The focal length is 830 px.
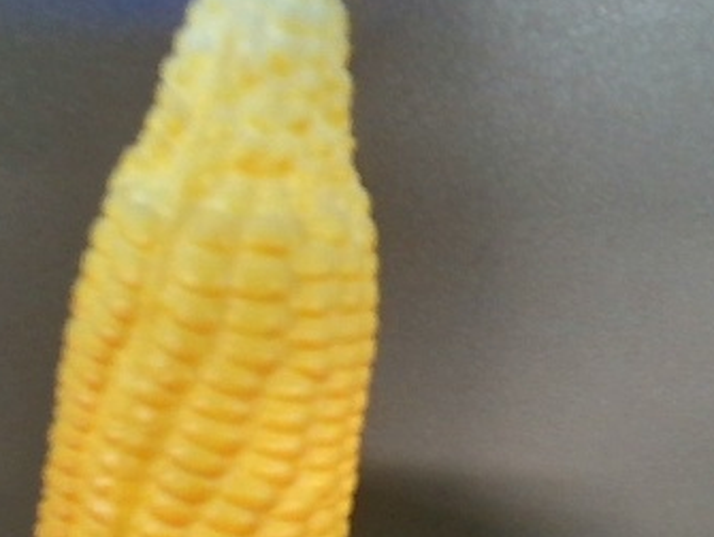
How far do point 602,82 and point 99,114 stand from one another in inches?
2.90

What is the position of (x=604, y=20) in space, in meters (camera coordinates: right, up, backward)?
(0.034, 0.034, -0.121)

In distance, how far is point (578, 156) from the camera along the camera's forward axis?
127mm

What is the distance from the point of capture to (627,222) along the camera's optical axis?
13.1cm

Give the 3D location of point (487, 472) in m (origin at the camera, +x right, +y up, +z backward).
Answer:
(0.023, -0.036, -0.145)

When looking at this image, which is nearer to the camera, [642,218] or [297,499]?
[297,499]

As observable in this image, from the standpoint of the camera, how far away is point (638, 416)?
0.466 ft

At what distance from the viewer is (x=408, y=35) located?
121mm

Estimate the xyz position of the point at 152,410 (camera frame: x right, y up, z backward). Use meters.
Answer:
(-0.024, -0.017, -0.094)

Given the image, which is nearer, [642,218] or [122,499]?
[122,499]

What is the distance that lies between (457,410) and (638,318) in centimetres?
3.3

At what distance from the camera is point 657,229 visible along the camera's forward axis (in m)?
0.131

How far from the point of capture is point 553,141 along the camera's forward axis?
4.98 inches

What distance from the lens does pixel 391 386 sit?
139 mm

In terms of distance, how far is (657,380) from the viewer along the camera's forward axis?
140 mm

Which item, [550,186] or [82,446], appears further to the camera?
[550,186]

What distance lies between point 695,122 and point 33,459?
12.2 cm

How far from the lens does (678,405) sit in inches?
5.57

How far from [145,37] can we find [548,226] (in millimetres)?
66

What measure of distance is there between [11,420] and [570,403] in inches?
3.82

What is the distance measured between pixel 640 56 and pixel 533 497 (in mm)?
75
